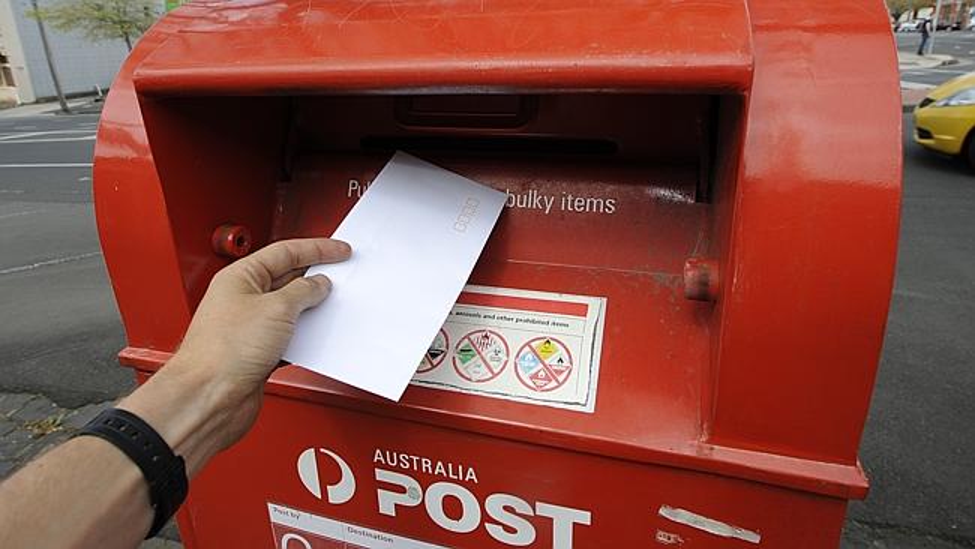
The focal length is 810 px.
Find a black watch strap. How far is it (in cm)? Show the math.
Position in the image: (146, 459)
Opposite edges: (108, 408), (179, 507)
Span in pixels = sqrt((179 - 108)^2 + (507 - 408)^2) = 122 px
True span ≈ 8.1 cm
Distance from the camera = focal length * true span / span in pixels = 810 * 8.1 / 122 = 53.8 cm
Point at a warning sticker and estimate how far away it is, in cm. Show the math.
Position in the image: (521, 347)
Opposite edges: (431, 347), (600, 347)
Span in pixels = 600 - 431 = 169 px
True span ≈ 13.7 cm
Distance from the camera = focal length * true span / span in pixels = 810 * 13.7 / 169 = 65.7 cm
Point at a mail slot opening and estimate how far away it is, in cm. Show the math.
Position in the image: (524, 161)
Opposite edges: (155, 156), (731, 174)
Span in pixels = sqrt((731 - 155)^2 + (174 - 156)^2) = 576 px
True span ≈ 51.2 cm
Distance from the camera = focal length * true span / span in pixels = 810 * 51.2 / 576 = 72.0 cm
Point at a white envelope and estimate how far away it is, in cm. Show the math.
Position in the image: (395, 276)
Opposite edges: (335, 378), (455, 174)
Span in pixels = sqrt((455 - 335)^2 + (378 - 174)^2) = 237 px
True span ≈ 18.9 cm
Distance from the camera = focal length * true span / span in pixels = 810 * 18.9 / 237 = 64.6 cm
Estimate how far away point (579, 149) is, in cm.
72.6
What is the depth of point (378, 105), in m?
0.75
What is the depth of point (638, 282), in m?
0.68
